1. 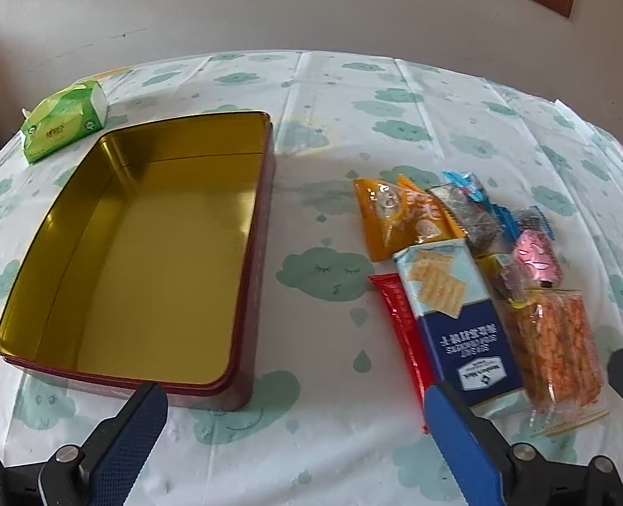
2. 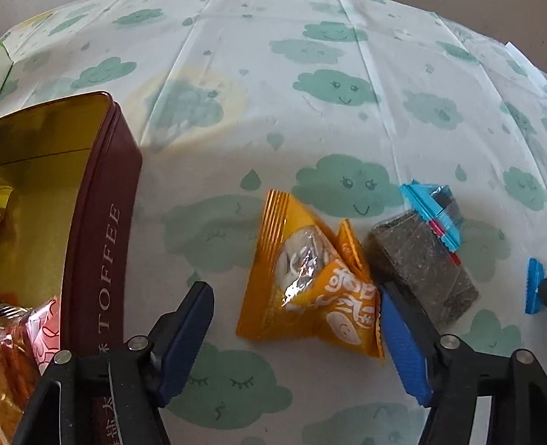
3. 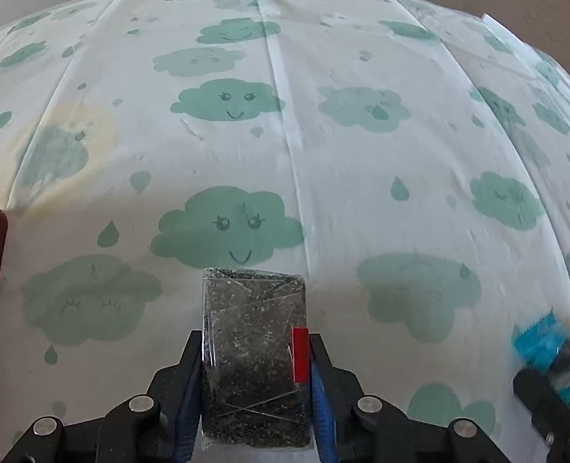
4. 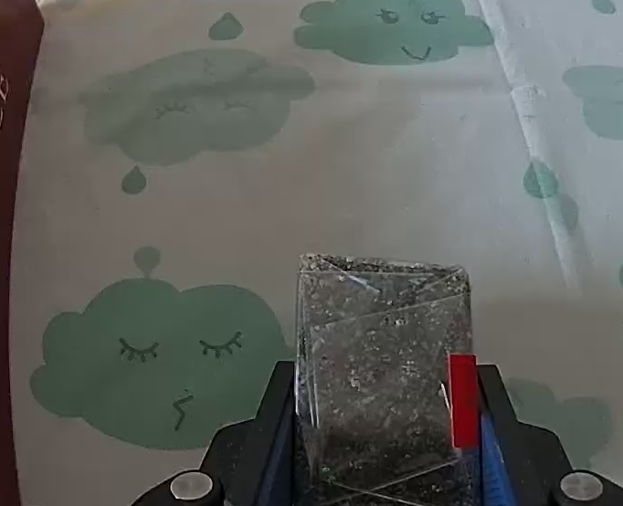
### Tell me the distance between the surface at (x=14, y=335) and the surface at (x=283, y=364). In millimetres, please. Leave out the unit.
78

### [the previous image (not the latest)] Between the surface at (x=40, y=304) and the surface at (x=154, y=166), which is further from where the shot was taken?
surface at (x=154, y=166)

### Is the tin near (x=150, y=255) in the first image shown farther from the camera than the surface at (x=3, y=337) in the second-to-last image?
Yes.

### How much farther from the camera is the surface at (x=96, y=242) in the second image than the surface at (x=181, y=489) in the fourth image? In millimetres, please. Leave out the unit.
27

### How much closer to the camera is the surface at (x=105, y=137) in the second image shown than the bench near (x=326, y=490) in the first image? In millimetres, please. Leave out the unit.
30

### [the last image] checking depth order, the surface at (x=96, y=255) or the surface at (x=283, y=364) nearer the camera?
surface at (x=283, y=364)

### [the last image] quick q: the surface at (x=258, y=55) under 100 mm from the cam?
No.

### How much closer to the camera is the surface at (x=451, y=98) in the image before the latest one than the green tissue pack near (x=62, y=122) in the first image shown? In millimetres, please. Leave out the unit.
105

